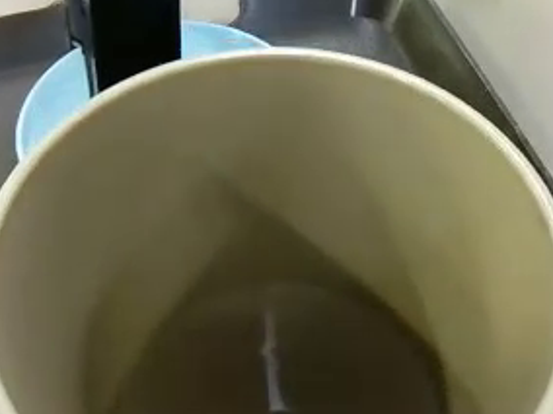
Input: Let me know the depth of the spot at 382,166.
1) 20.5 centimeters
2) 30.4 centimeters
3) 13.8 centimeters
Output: 3
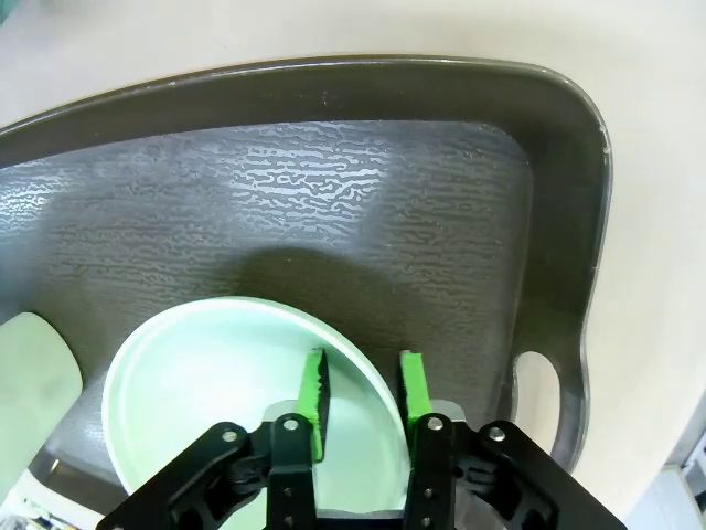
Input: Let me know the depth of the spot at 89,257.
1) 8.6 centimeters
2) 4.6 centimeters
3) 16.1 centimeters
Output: 3
